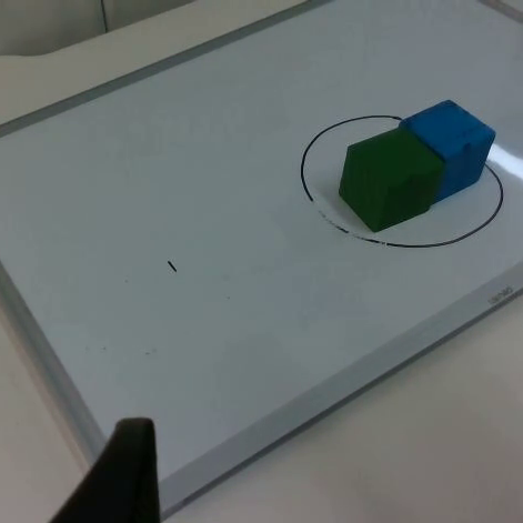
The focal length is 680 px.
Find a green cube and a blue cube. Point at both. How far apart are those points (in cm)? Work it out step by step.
Green cube: pixel (393, 174), depth ~ 48.2 cm
Blue cube: pixel (445, 127), depth ~ 50.8 cm
Gap across the image ~ 6.1 cm
Depth gap = 50.8 - 48.2 = 2.6 cm
Total distance = sqrt(gap across the image**2 + depth gap**2) = sqrt(6.1**2 + 2.6**2) = 6.6 cm
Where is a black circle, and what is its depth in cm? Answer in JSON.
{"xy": [458, 239], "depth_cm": 50.5}
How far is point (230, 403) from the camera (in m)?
0.429
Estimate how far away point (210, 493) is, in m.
0.394
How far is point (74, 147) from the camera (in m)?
0.607
